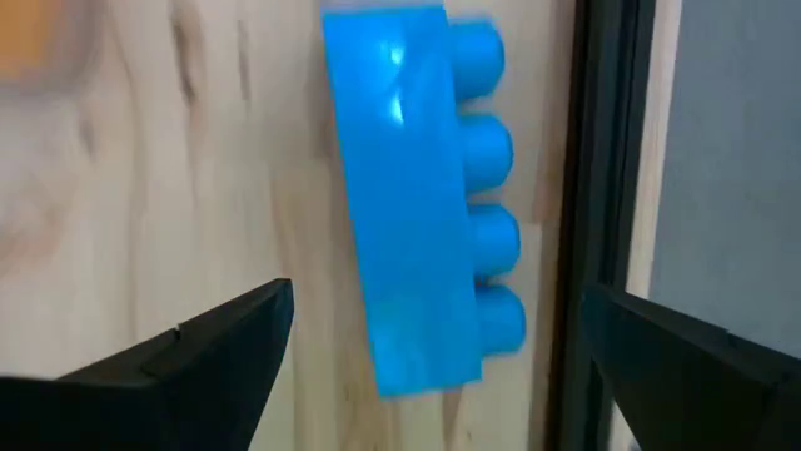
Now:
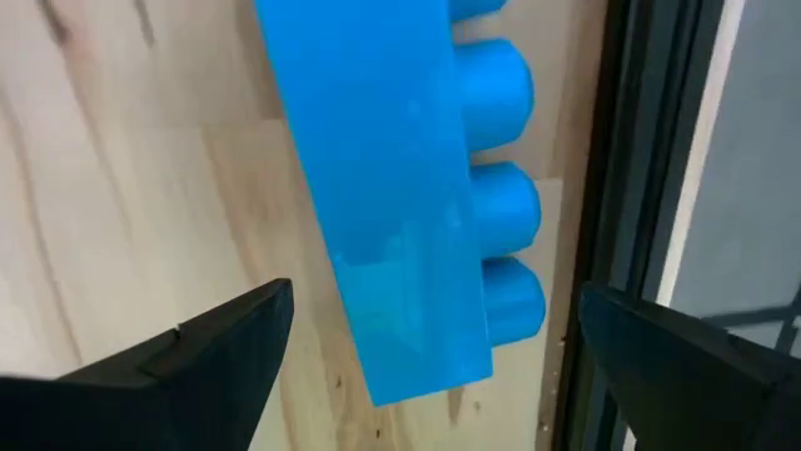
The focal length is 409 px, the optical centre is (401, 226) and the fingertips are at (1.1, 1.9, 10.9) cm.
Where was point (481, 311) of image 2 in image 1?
[472, 319]
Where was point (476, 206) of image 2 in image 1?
[470, 234]
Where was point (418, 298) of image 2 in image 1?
[422, 302]
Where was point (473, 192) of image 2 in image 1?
[468, 223]
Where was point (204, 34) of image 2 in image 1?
[284, 97]
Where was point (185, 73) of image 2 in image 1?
[266, 124]
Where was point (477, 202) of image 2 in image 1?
[471, 231]
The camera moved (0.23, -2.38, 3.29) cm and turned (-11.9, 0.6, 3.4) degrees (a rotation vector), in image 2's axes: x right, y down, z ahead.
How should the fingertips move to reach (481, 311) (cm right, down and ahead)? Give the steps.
Same point in image 1: (472, 319)
Lens distortion: small
Corrected for the turn = (472, 319) rotated by (11.9, -0.6, -3.4) degrees = (469, 228)
Disparity in y = 228 - 311 = -83 px
Pixels from centre = 228 - 226 = 2 px
Depth = (focal length * move down - pixels from centre * move ahead) / disparity = (409 * (-2.38) - 2 * 3.29) / (-83) = (-973.42 - 6.58) / (-83) = -980 / (-83) = 11.8 cm
Right of the camera = (x - centre x) * depth / focal length = (481 - 401) * 11.8 / 409 = 2.3 cm
Down from the camera = (y - centre y) * depth / focal length = (311 - 226) * 11.8 / 409 = 2.5 cm
From the fingertips = (right, down, depth) - fingertips = (2.3, 2.5, 11.8) - (1.1, 1.9, 10.9) = (1.2, 0.6, 0.9) cm
Would closing now pinch that exact spot? maybe
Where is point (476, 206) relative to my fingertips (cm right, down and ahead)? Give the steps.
Same point in image 1: (470, 234)
Lens distortion: small
Corrected for the turn = (470, 234) rotated by (11.9, -0.6, -3.4) degrees = (465, 144)
Disparity in y = 144 - 206 = -62 px
Pixels from centre = 144 - 226 = -82 px
Depth = (focal length * move down - pixels from centre * move ahead) / disparity = (409 * (-2.38) - (-82) * 3.29) / (-62) = (-973.42 - (-269.78)) / (-62) = -703.64 / (-62) = 11.3 cm
Right of the camera = (x - centre x) * depth / focal length = (476 - 401) * 11.3 / 409 = 2.1 cm
Down from the camera = (y - centre y) * depth / focal length = (206 - 226) * 11.3 / 409 = -0.6 cm
From the fingertips = (right, down, depth) - fingertips = (2.1, -0.6, 11.3) - (1.1, 1.9, 10.9) = (1.0, -2.5, 0.4) cm
Would closing now pinch that exact spot? no
